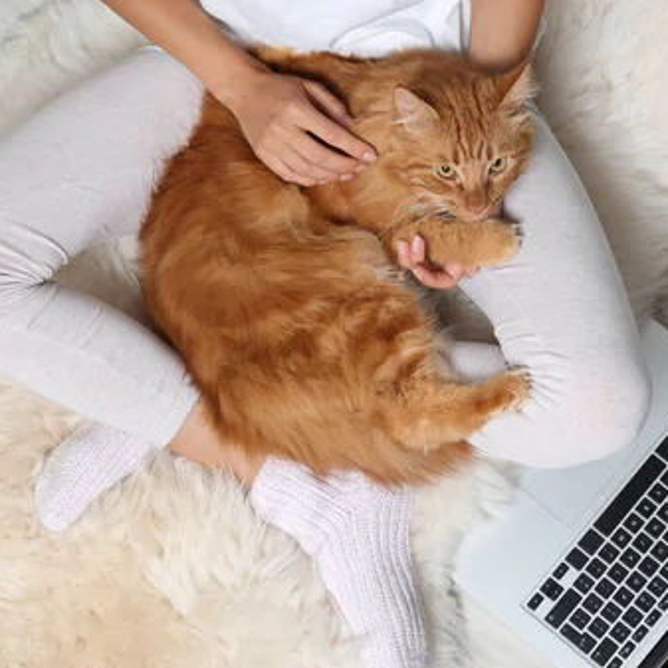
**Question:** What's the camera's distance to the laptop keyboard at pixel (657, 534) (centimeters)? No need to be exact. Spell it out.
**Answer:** one hundred forty-four centimetres

